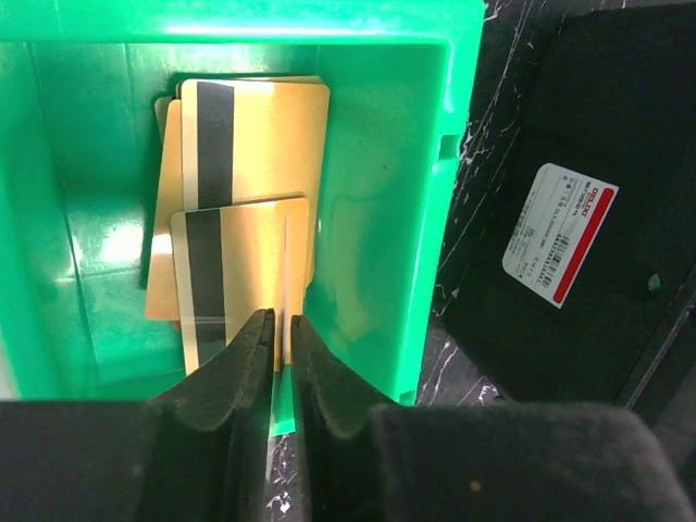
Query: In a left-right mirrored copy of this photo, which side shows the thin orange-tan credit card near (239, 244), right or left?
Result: Right.
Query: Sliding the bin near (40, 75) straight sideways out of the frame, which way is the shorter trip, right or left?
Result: Left.
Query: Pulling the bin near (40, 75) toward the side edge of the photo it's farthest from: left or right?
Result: Right.
